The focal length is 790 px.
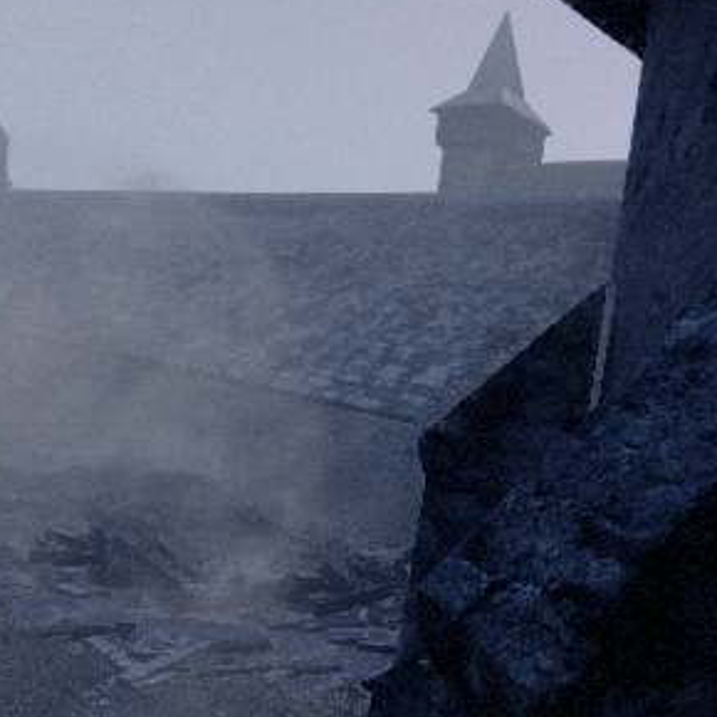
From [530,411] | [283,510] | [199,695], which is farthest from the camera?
[283,510]

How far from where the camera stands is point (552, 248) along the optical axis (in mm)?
20736

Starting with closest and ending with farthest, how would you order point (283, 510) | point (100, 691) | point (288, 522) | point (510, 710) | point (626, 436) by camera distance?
point (510, 710) < point (626, 436) < point (100, 691) < point (288, 522) < point (283, 510)

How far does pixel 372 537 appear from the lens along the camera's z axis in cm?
1704

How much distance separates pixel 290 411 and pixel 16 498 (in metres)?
6.45

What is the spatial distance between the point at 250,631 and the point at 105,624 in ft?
6.43

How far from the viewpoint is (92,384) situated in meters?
28.0

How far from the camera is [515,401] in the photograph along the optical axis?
5199 mm

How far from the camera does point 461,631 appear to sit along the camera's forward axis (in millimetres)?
1872

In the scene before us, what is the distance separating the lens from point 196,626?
12041 mm

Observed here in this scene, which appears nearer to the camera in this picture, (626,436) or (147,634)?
(626,436)

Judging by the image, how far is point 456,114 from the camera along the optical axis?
40.3m

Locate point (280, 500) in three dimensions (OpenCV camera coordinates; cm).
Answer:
(-171, 340, 1897)

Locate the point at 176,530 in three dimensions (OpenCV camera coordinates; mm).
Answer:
(-3403, 3431, 16129)

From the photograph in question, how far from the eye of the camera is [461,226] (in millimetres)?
24043

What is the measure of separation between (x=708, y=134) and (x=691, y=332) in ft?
4.89

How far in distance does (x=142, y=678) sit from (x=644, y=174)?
25.8 feet

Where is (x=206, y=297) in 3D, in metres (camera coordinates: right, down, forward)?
(-4.49, -1.69, 27.17)

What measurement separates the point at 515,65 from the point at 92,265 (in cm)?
2187

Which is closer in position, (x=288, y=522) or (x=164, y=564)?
(x=164, y=564)

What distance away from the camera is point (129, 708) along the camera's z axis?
8638 millimetres

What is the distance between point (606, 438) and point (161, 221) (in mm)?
34678

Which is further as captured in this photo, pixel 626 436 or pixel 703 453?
pixel 626 436
